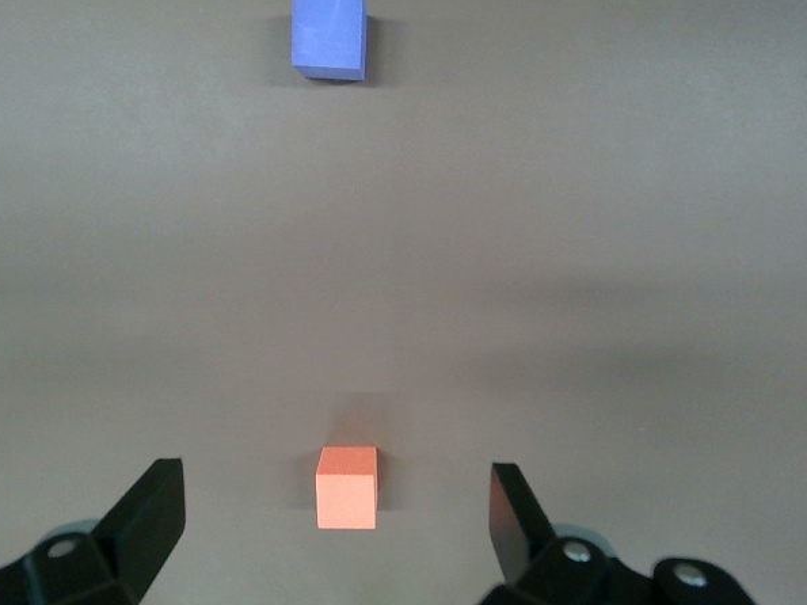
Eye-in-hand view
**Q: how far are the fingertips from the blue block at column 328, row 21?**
Close to 0.398 m.

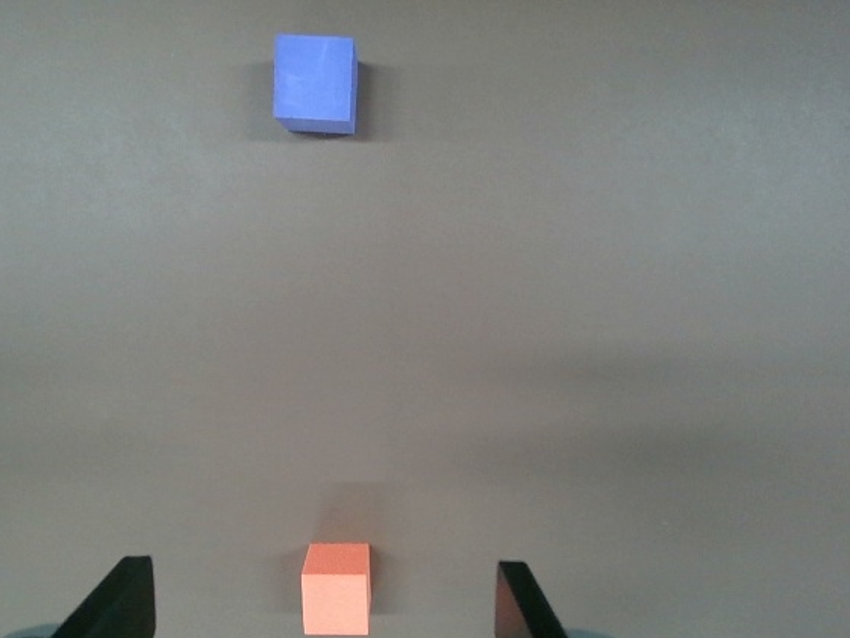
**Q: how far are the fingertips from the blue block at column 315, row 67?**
Close to 0.398 m.

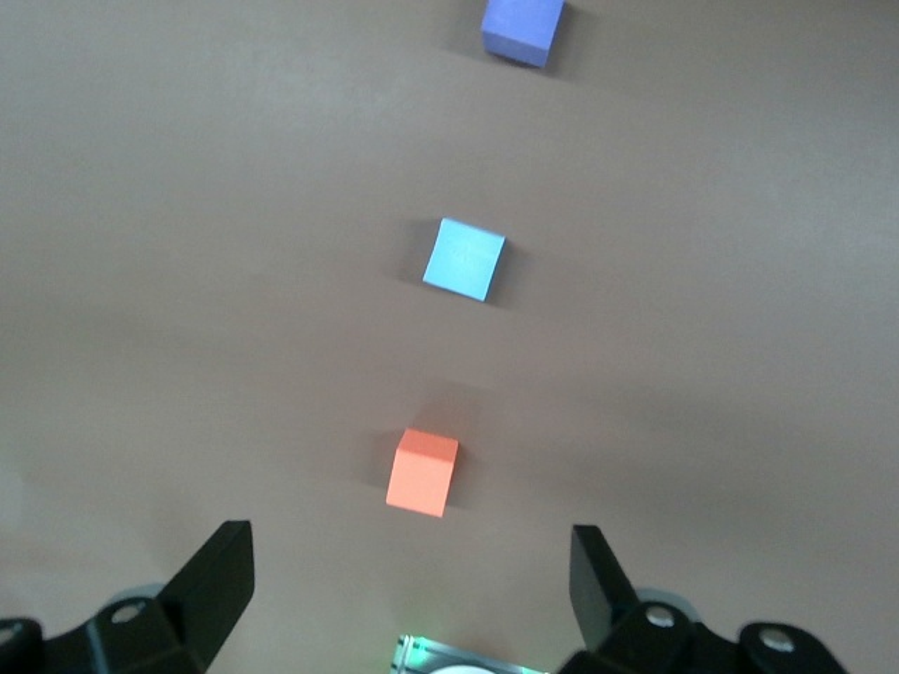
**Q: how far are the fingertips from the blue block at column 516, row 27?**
Close to 0.438 m.

